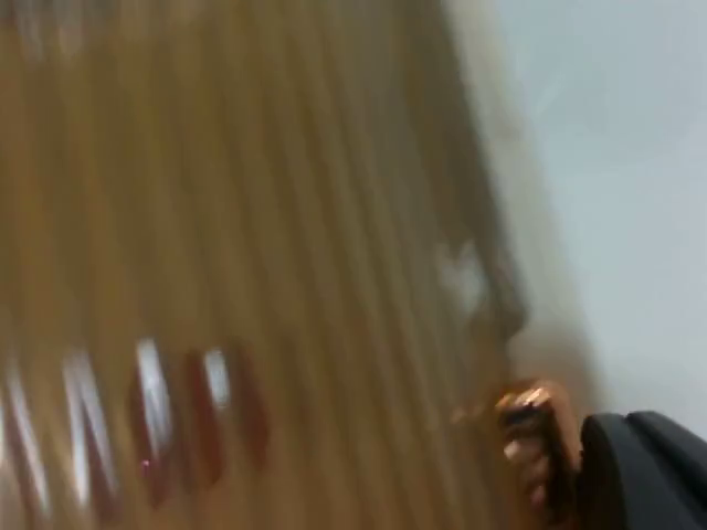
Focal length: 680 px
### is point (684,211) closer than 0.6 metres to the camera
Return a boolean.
true

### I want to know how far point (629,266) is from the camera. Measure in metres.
0.255 metres.

